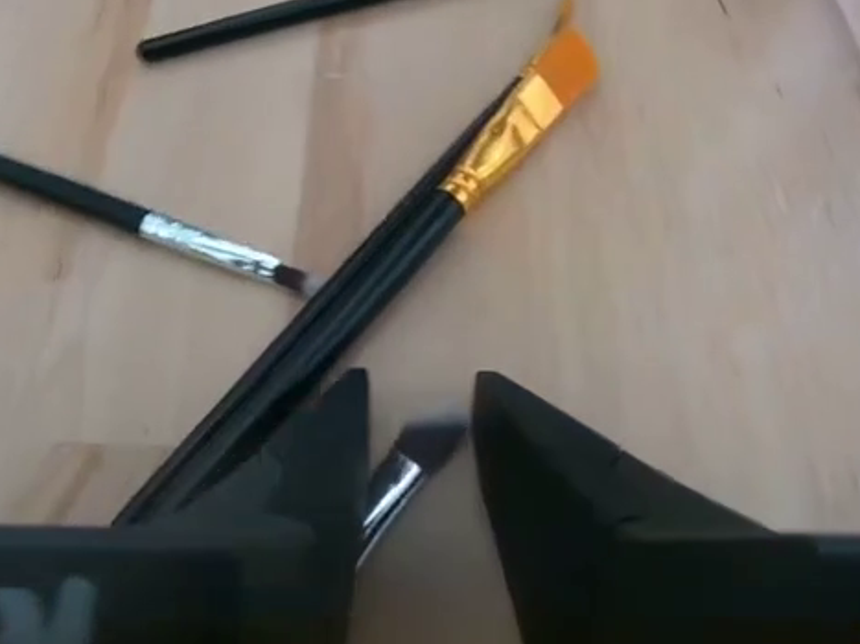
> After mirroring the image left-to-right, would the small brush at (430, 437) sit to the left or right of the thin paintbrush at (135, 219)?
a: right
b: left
b: left
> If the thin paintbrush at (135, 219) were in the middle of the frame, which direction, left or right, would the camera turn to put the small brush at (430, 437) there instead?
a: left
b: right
b: right
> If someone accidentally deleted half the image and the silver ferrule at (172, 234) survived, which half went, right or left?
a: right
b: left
a: right
